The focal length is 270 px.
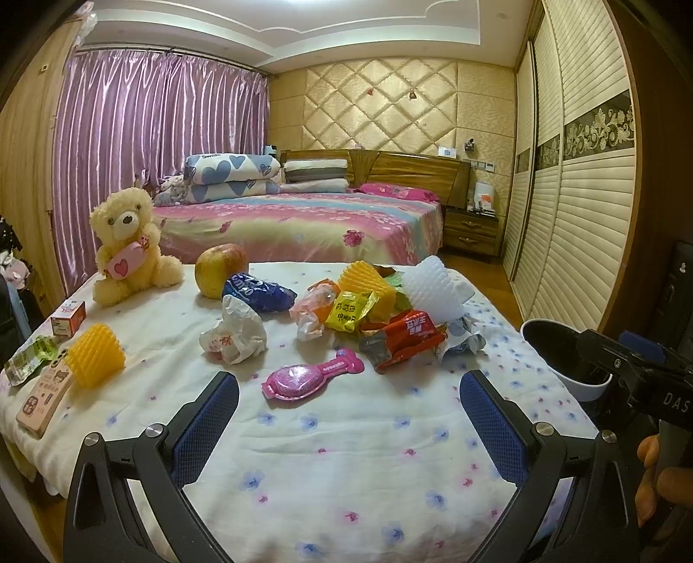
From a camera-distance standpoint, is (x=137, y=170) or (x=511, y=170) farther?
(x=511, y=170)

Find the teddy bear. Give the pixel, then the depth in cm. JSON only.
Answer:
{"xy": [128, 246], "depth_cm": 33.7}

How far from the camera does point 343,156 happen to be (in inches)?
103.28

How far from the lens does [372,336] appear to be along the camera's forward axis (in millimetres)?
265

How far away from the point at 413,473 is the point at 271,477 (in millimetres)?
102

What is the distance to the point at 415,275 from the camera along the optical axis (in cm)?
30.2

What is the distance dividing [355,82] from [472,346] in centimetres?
319.9

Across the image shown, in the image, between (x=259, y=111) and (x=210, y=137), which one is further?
(x=259, y=111)

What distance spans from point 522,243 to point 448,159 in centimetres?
113.7

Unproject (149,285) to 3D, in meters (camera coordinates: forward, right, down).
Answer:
(0.401, -0.380, -0.022)

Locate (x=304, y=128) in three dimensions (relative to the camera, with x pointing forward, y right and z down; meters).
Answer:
(2.761, -0.563, -2.057)

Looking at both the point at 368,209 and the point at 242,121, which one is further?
the point at 242,121

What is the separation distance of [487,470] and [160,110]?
2924 mm

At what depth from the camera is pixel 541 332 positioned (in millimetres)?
410

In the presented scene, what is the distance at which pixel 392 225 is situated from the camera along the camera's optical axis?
0.93 metres

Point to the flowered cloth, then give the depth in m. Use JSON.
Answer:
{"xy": [347, 455], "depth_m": 0.177}

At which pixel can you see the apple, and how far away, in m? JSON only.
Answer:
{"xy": [221, 270], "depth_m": 0.363}

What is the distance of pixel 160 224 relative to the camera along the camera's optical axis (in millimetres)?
1189

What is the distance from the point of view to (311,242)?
84.2 cm

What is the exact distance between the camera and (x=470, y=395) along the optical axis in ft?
0.32
